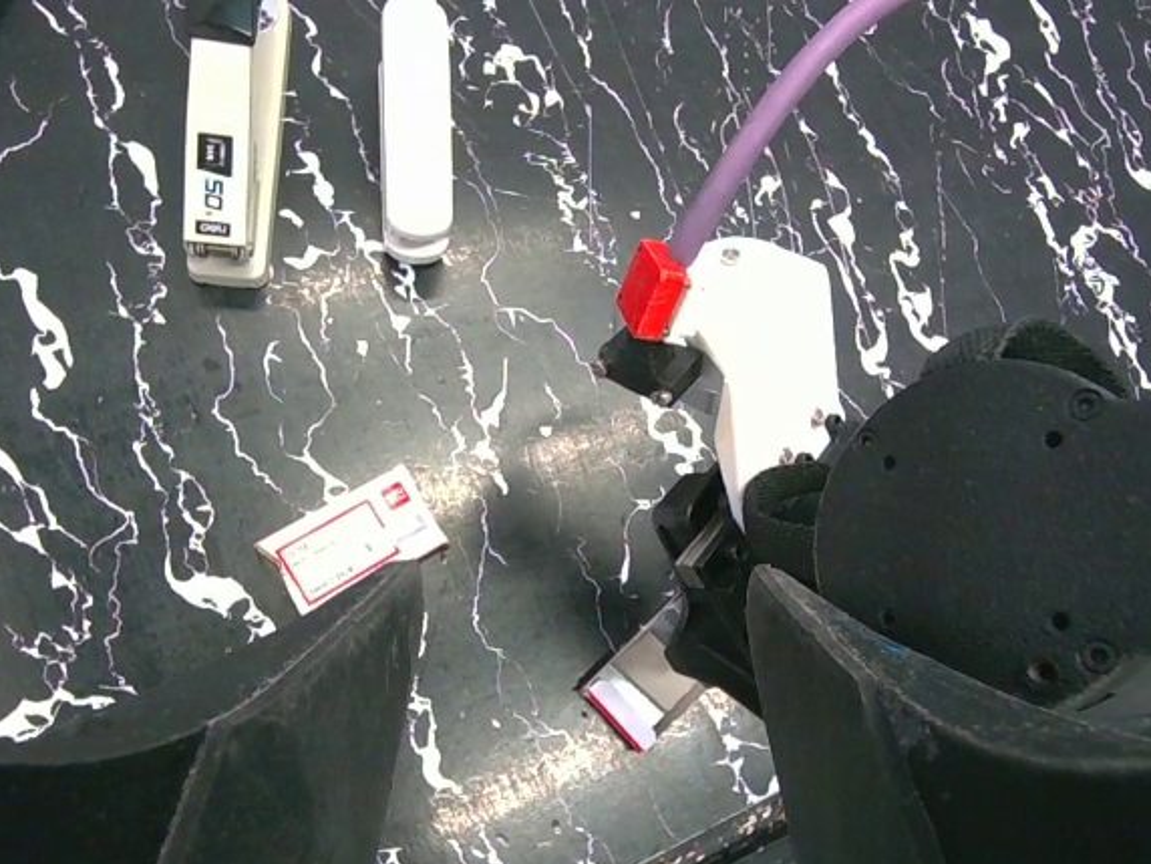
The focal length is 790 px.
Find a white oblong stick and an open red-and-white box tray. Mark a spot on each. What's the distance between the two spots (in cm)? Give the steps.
White oblong stick: pixel (417, 125), depth: about 33.1 cm
Open red-and-white box tray: pixel (652, 695), depth: about 35.6 cm
Gap across the image: about 26.6 cm
Depth gap = 35.6 - 33.1 = 2.5 cm
Total distance = sqrt(gap across the image^2 + depth gap^2) = sqrt(26.6^2 + 2.5^2) = 26.7 cm
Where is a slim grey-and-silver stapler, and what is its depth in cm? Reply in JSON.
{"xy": [236, 137], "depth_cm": 31.2}
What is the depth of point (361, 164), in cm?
36.9
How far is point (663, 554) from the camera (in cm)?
37.4
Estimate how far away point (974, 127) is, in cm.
47.9
